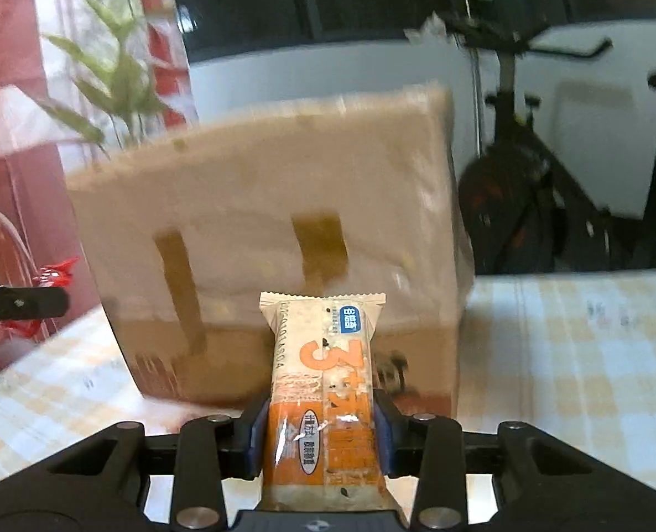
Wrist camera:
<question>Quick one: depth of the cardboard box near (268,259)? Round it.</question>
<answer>25 cm</answer>
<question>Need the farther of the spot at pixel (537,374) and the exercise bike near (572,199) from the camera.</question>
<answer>The exercise bike near (572,199)</answer>
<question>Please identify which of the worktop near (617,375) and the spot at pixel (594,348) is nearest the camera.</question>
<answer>The worktop near (617,375)</answer>
